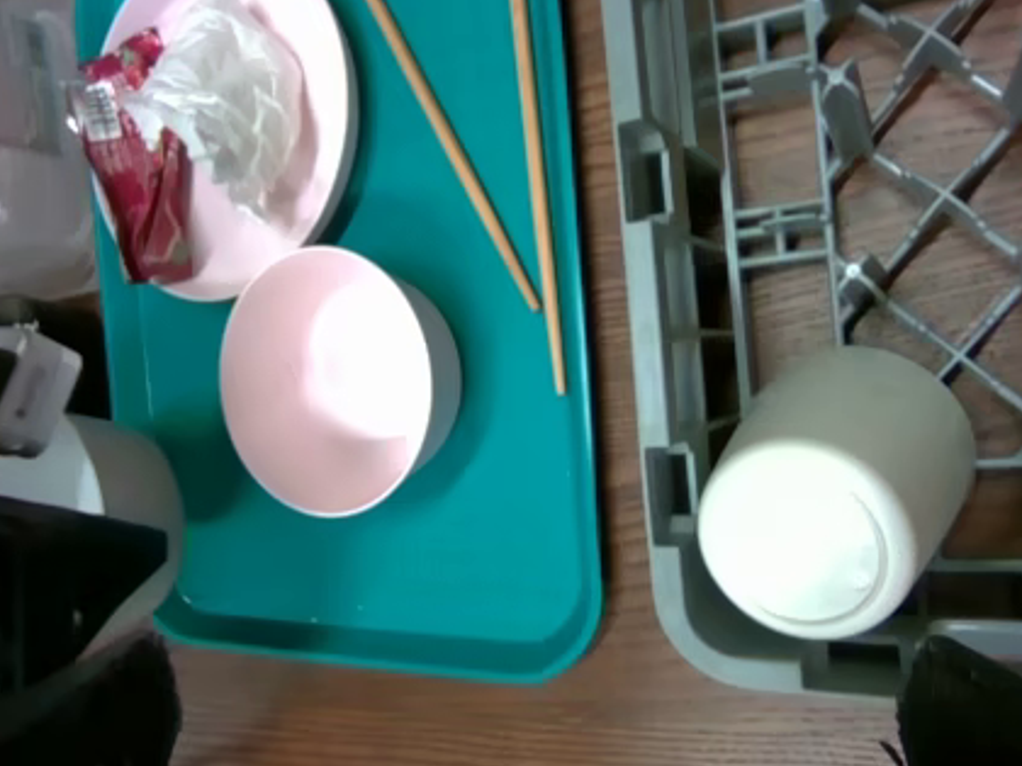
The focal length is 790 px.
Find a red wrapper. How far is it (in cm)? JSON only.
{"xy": [144, 176], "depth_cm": 42.2}
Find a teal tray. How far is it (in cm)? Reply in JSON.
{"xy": [441, 584], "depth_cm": 38.5}
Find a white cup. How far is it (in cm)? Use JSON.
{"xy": [843, 477], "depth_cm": 19.6}
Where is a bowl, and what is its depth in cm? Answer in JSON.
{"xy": [339, 368], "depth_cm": 39.3}
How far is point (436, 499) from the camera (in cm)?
38.3
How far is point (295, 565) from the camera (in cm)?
42.7
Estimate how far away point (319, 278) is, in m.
0.364
